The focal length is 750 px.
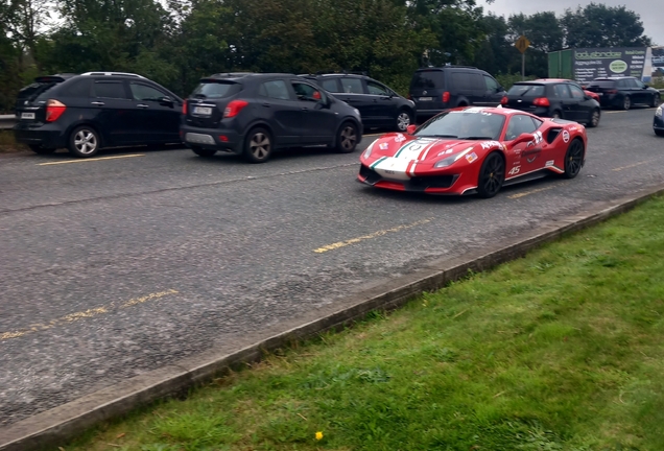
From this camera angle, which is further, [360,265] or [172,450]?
[360,265]

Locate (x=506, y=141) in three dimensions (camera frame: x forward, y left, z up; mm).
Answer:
(11281, -2616, 1257)

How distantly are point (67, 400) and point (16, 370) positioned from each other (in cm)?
61

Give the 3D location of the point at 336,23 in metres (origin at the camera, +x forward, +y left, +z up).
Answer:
(28.28, -0.18, 7.58)

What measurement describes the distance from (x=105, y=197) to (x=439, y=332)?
6.45 m

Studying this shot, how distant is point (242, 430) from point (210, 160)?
1102 cm

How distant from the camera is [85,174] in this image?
12430mm

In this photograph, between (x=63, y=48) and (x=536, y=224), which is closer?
(x=536, y=224)

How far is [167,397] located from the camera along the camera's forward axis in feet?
13.9

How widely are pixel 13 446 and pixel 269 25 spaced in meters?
25.2

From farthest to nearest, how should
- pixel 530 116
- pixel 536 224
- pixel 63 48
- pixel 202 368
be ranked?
1. pixel 63 48
2. pixel 530 116
3. pixel 536 224
4. pixel 202 368

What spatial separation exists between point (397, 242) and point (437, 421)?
4.29 meters

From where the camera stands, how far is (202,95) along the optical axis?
14.3 m

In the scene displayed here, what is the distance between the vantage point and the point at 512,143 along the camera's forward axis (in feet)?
37.1

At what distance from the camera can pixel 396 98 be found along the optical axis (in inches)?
820

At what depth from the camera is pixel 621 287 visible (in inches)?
247

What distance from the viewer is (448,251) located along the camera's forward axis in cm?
786

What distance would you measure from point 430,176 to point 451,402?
6547mm

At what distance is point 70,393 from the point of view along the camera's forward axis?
4.30 meters

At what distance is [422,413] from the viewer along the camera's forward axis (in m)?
4.02

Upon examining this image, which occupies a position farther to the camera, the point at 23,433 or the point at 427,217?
the point at 427,217

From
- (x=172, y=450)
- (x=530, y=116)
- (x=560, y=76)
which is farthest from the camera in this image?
(x=560, y=76)

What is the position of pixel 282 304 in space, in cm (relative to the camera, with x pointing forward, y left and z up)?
(600, 39, -63)
